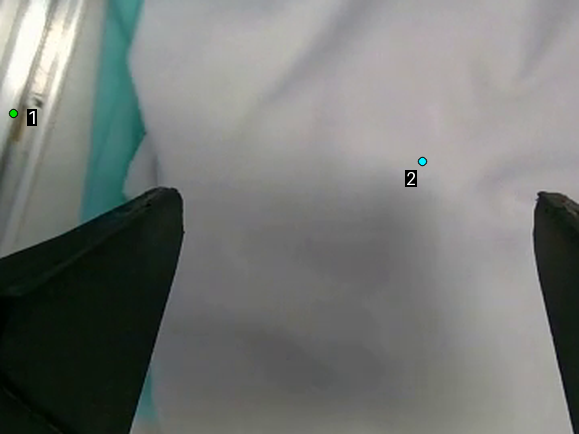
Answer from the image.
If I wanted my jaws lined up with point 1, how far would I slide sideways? Left: 145 mm.
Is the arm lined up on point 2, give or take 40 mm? No.
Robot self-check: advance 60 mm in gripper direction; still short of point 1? Yes.
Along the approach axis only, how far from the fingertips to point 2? Around 58 mm.
